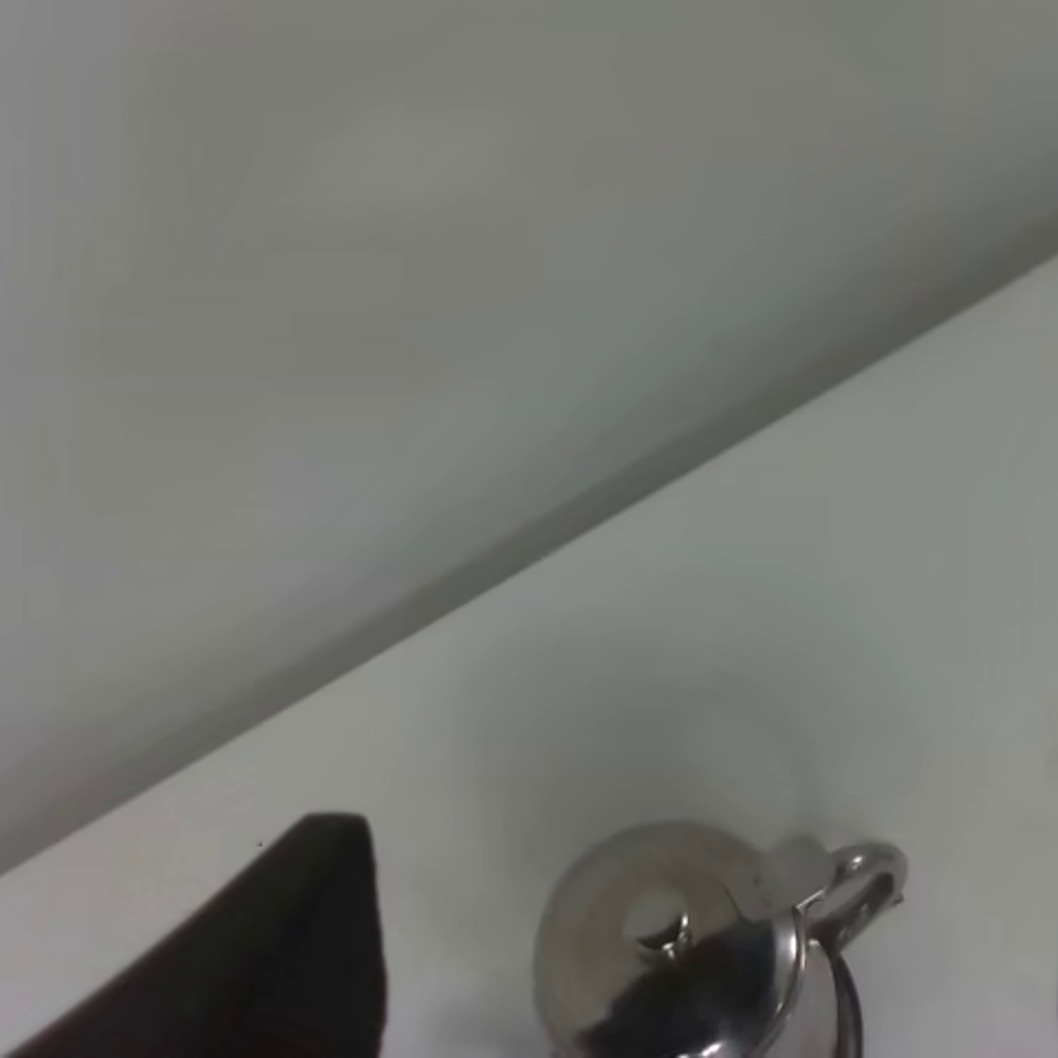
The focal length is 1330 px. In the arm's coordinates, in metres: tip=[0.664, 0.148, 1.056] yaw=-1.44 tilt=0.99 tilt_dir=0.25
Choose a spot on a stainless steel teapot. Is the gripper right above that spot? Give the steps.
Stainless steel teapot: at (693, 942)
Spot straight below the gripper: below the picture
Offset right in the picture: about -0.046 m
Offset up in the picture: about 0.063 m
Picture right, in the arm's axes = (cos(yaw), sin(yaw)) = (cos(-1.44), sin(-1.44)) = (0.130, -0.991)
Picture up, in the arm's axes = (-sin(yaw), cos(yaw)) = (0.991, 0.130)
Move = offset right * picture right + offset up * picture up = -0.046 * (0.130, -0.991) + 0.063 * (0.991, 0.130) = (0.056, 0.054) m
New position = tip + move = (0.664, 0.148) + (0.056, 0.054) = (0.720, 0.202) m
Distance to move = sqrt(0.056^2 + 0.054^2) = 0.078 m
Lined up (within 0.02 m)? 0.078 >= 0.02, so no
